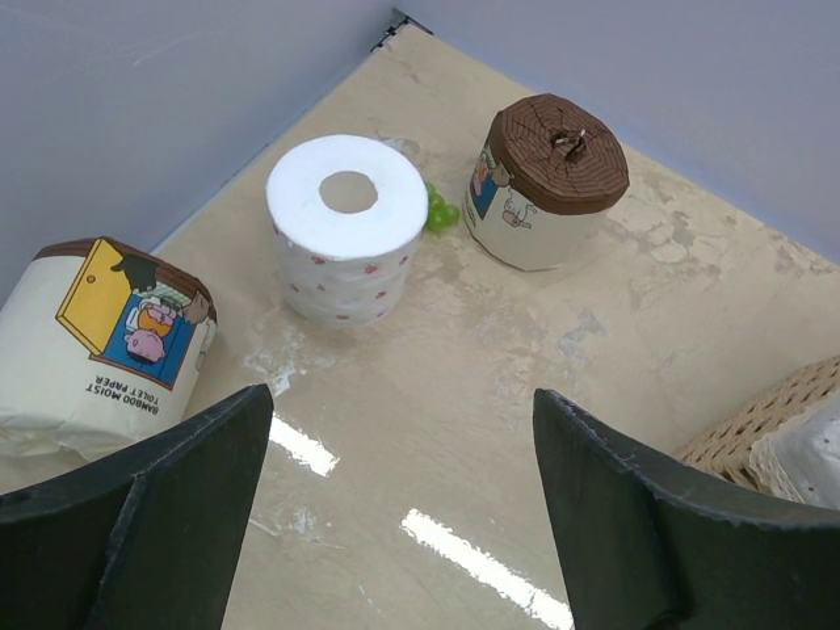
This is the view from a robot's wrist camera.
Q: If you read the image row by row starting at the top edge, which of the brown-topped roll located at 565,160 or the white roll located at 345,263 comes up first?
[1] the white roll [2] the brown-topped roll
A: [2] the brown-topped roll
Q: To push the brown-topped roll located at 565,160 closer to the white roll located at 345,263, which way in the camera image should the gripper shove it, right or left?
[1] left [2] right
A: [1] left
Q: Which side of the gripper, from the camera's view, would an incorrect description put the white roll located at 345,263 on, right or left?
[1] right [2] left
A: [1] right
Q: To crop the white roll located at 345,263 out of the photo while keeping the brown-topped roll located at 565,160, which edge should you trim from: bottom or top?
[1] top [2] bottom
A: [2] bottom
